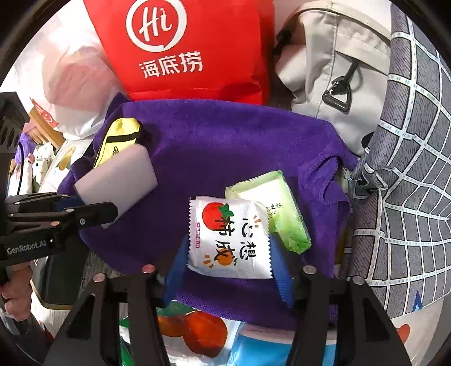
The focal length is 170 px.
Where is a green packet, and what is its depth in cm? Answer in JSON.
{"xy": [285, 208], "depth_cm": 13.2}
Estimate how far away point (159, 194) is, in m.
0.181
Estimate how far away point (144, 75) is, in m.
0.181
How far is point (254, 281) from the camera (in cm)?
12.9
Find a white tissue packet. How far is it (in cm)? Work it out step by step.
Location: (228, 239)
Edge pixels: (229, 278), (233, 198)
Span in pixels = sqrt((233 - 229)^2 + (278 - 198)^2) = 80 px
True span: about 5.9 cm
Distance from the camera = focal length * true span / span in pixels = 170 * 5.9 / 80 = 12.5 cm
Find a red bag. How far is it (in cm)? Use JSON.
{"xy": [192, 51], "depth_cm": 14.1}
